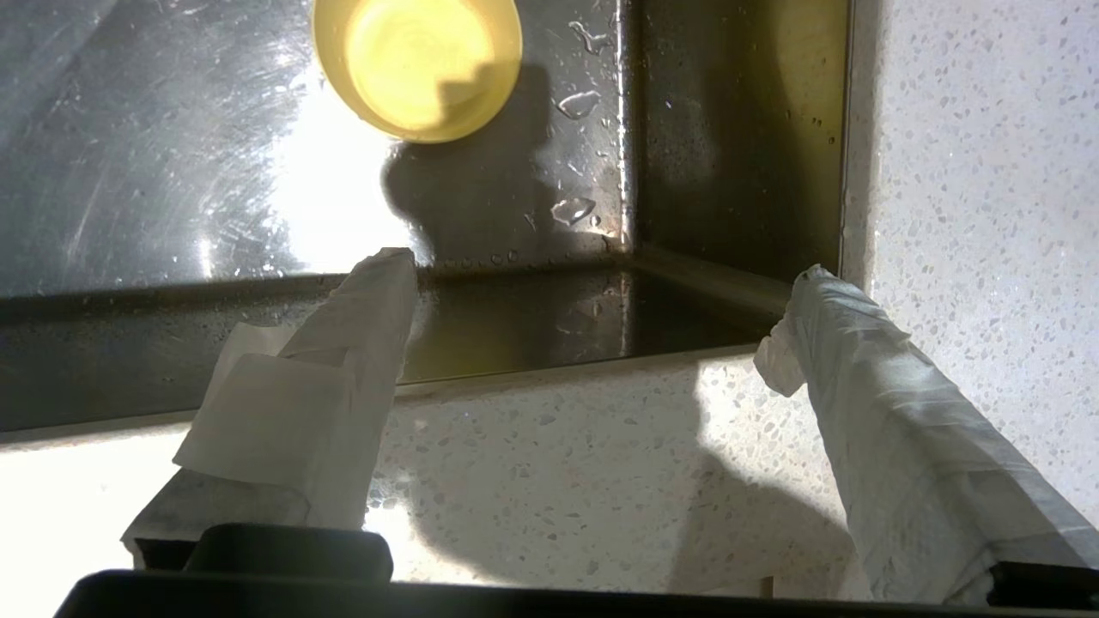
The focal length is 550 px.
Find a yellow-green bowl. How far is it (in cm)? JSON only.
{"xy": [416, 63], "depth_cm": 36.3}
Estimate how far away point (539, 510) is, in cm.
20.4
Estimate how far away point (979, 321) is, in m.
0.234
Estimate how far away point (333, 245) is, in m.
0.375
